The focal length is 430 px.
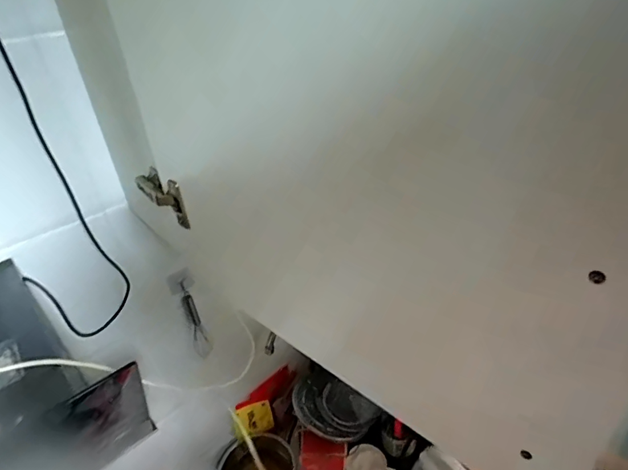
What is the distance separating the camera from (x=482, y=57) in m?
0.244

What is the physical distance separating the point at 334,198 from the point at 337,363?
12.97 inches

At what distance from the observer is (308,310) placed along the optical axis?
28.76 inches

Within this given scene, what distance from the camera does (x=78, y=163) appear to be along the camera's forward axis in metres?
0.694

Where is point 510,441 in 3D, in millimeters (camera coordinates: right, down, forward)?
(312, 328, 675)

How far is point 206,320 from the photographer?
3.354 ft

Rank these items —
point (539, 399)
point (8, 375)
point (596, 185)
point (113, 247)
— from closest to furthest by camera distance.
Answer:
point (596, 185) < point (8, 375) < point (539, 399) < point (113, 247)

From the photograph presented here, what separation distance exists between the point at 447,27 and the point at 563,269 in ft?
1.339

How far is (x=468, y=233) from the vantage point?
525 mm

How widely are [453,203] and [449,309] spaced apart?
21.5 centimetres

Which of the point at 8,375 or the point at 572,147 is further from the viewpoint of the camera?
the point at 8,375

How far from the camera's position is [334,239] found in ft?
2.075

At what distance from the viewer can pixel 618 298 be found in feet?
1.703

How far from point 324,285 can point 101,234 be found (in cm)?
42.6

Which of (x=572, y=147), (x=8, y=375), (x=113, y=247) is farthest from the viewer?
(x=113, y=247)

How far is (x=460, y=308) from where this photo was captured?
2.064ft

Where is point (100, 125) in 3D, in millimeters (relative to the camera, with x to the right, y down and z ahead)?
(-358, -184, 715)

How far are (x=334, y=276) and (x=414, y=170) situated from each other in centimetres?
27.0

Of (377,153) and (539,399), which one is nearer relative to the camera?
(377,153)

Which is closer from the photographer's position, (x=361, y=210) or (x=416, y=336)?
(x=361, y=210)

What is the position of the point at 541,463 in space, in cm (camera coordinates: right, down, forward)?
(35.4, 35.7, 66.5)

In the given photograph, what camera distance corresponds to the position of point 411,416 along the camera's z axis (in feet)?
2.405

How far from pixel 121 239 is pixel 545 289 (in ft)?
2.399
